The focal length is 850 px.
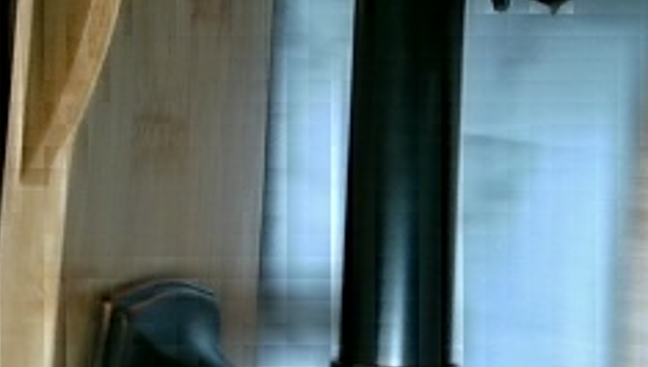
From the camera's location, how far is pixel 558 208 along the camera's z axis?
7.87 inches

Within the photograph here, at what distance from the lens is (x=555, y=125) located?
0.201 metres

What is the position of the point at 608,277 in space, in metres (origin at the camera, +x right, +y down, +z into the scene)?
(0.066, 0.022, 0.196)

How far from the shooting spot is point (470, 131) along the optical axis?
0.206 m

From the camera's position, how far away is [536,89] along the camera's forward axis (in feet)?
0.666

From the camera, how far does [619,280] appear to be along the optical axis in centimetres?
19.5

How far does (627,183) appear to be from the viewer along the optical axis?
0.196 meters

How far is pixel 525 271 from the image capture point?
0.201 metres

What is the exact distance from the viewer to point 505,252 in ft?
0.664

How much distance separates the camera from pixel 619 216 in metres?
0.196
